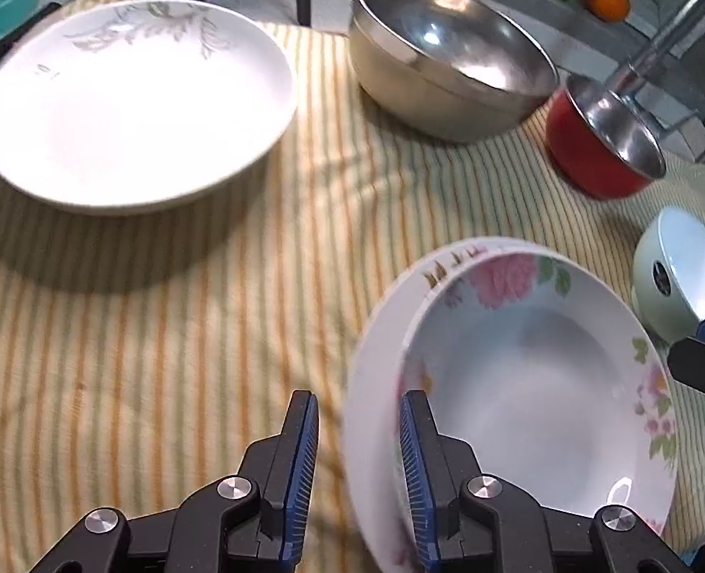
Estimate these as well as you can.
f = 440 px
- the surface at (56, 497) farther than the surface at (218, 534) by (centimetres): 6.7
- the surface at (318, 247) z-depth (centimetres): 21.4
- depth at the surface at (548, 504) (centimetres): 18.3
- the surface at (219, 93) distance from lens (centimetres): 24.3
